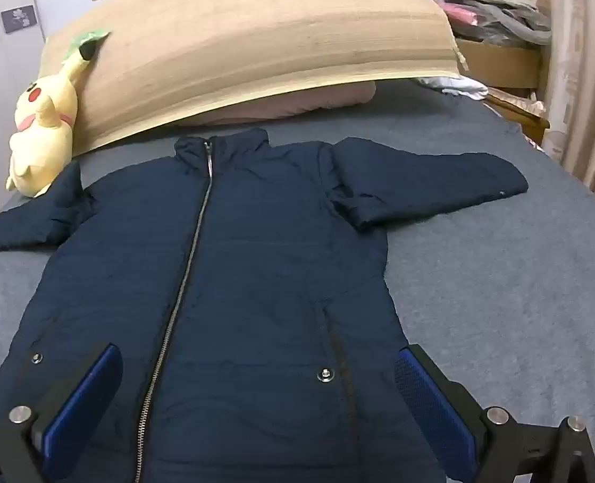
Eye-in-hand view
Query: what is distance of pixel (350, 356) to the camera
(in millimetres)
Result: Pixel (350, 356) has a depth from the camera of 280 mm.
Query: what is distance of pixel (359, 376) to the camera
(in millimetres)
Result: Pixel (359, 376) has a depth from the camera of 263 mm.
Query: what is distance of pixel (293, 374) to the camera
(in millimetres)
Result: Pixel (293, 374) has a depth from the camera of 266 mm.
